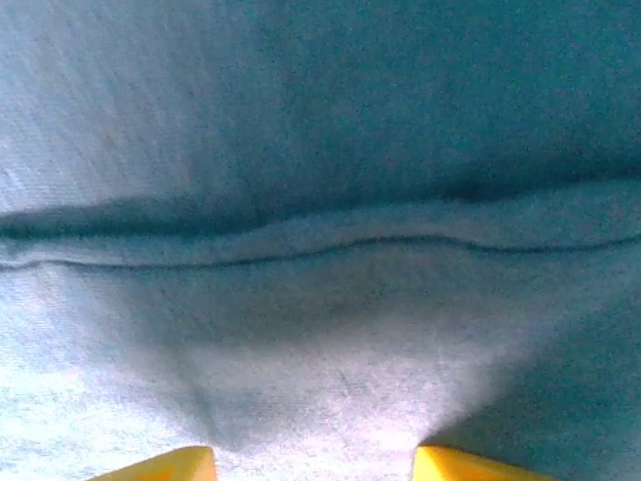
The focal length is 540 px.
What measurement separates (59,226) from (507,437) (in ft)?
0.253

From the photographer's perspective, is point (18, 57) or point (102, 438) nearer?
point (18, 57)

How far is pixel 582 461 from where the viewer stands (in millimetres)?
84

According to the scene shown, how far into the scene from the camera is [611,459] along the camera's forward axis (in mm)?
83

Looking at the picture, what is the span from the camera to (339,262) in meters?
0.072

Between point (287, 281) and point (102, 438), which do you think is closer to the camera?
point (287, 281)

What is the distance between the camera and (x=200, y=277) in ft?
0.261

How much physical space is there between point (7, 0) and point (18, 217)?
0.106 ft

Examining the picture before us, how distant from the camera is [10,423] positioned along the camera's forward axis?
10.7 cm

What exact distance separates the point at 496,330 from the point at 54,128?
0.065 metres

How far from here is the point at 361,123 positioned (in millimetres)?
61

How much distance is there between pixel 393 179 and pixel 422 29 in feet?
0.055

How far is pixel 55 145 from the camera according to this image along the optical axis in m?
0.073

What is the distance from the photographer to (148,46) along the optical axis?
6.2 centimetres

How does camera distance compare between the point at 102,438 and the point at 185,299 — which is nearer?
the point at 185,299

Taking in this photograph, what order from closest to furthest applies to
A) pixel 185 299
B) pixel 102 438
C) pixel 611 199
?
pixel 611 199, pixel 185 299, pixel 102 438

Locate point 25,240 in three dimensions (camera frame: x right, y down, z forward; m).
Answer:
(-0.046, 0.000, 0.083)

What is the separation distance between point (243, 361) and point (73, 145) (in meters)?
0.042

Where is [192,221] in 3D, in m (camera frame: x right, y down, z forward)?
(-0.018, -0.003, 0.075)

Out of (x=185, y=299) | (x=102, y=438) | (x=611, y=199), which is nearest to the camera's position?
(x=611, y=199)

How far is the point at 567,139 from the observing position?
0.189 feet

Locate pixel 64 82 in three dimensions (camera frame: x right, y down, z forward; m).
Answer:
(-0.032, -0.020, 0.067)

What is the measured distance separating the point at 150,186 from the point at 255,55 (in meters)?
0.024
